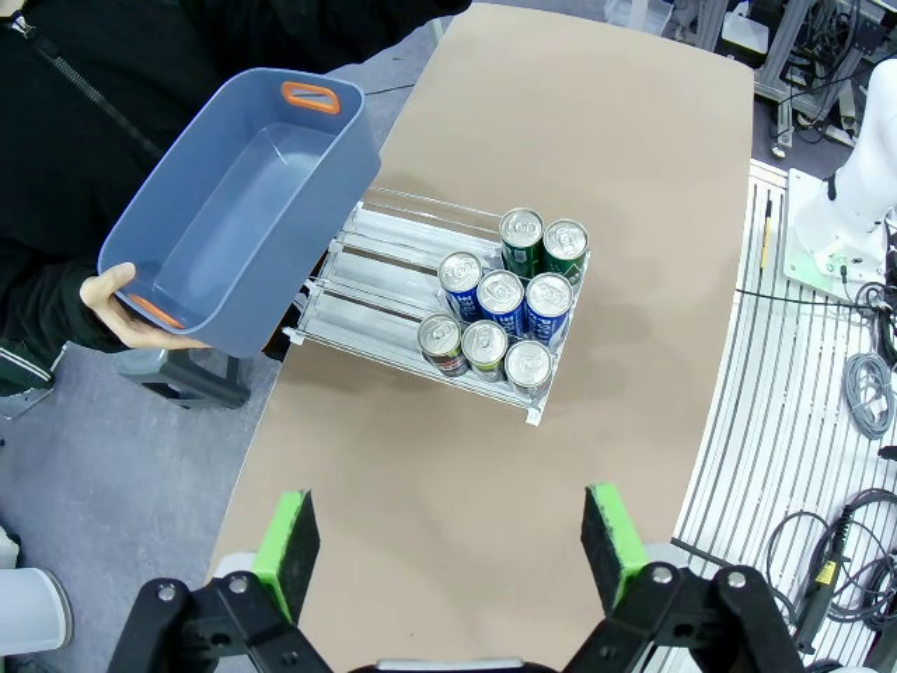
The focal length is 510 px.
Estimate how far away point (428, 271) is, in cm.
72.2
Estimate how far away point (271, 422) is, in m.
0.70
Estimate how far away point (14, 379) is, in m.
1.51
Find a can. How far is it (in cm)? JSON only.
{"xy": [440, 330], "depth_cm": 56.7}
